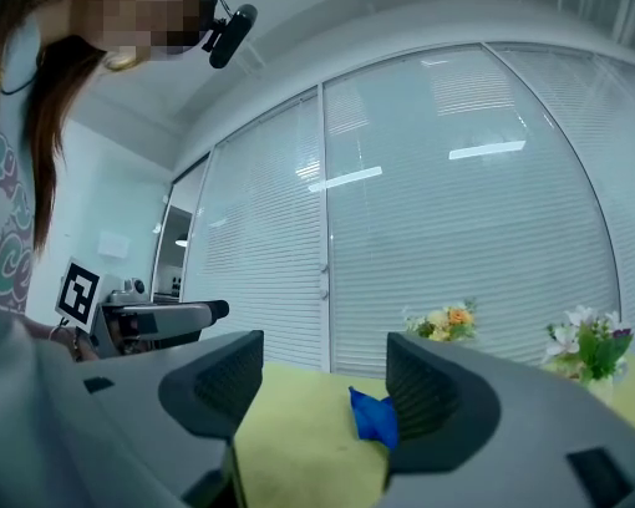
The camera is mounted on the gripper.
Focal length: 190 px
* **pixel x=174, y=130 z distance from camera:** 74.4 inches.
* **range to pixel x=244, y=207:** 40.1 inches.
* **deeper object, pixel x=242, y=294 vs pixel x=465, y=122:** Pixel x=242, y=294.
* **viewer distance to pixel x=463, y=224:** 19.7 inches.
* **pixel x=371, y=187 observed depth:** 26.6 inches.
